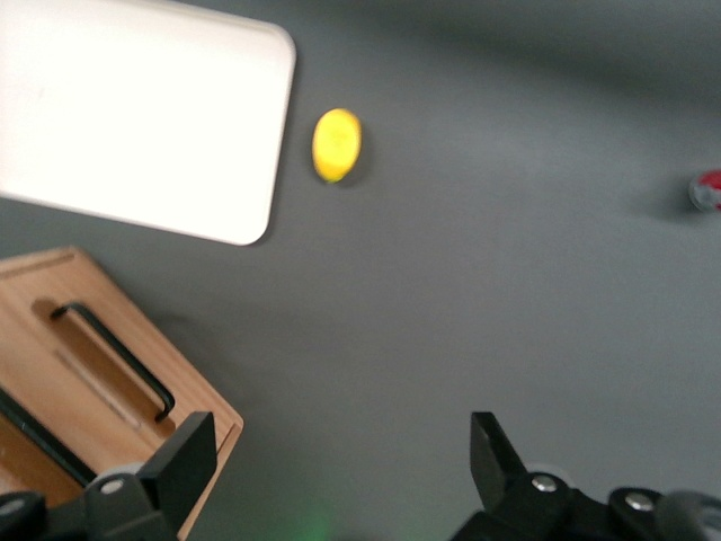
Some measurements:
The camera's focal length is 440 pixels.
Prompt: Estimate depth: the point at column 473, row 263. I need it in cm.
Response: 58.7 cm

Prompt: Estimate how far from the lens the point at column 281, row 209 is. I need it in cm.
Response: 57.4 cm

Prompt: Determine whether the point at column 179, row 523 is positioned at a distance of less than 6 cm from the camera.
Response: no

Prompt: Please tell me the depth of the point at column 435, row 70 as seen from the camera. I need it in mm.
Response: 534 mm

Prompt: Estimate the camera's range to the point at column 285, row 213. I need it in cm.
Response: 57.6 cm

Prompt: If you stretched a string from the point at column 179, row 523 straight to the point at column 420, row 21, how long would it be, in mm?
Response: 563 mm

